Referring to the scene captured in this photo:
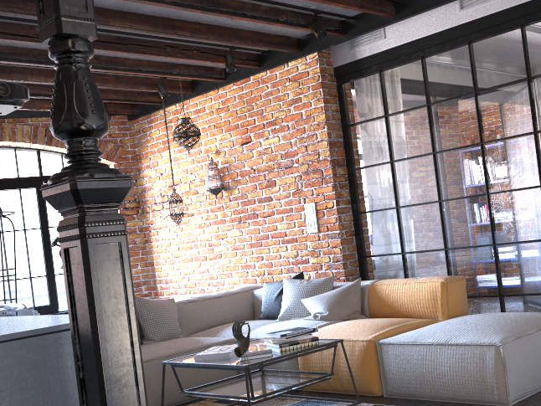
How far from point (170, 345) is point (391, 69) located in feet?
9.06

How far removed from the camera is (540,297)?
5075 mm

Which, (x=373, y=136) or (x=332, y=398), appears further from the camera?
(x=373, y=136)

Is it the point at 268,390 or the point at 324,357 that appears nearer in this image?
the point at 268,390

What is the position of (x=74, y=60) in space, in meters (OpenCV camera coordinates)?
(-0.57, -0.41, 2.23)

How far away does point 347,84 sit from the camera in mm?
6317

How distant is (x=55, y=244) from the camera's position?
279 inches

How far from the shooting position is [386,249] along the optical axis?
6.09 meters

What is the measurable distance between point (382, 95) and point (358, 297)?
5.54ft

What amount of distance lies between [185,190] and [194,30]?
2.46 meters

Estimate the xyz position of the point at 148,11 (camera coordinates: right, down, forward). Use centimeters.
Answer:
(-84, -133, 529)

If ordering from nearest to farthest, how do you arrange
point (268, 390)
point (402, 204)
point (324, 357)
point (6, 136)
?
1. point (268, 390)
2. point (324, 357)
3. point (402, 204)
4. point (6, 136)

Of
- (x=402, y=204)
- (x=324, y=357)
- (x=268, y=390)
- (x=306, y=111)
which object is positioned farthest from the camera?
(x=306, y=111)

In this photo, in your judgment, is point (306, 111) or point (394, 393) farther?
point (306, 111)

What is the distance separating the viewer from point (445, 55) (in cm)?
558

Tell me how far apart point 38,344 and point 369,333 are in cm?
269

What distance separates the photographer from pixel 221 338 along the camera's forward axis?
216 inches

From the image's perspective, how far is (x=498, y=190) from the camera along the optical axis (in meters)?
5.29

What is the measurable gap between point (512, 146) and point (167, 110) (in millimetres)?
3939

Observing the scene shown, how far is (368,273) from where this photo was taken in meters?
6.25

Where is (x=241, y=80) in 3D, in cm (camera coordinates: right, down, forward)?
(-26, -114, 701)

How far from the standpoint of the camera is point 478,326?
14.0 feet

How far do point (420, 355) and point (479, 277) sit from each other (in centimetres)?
142
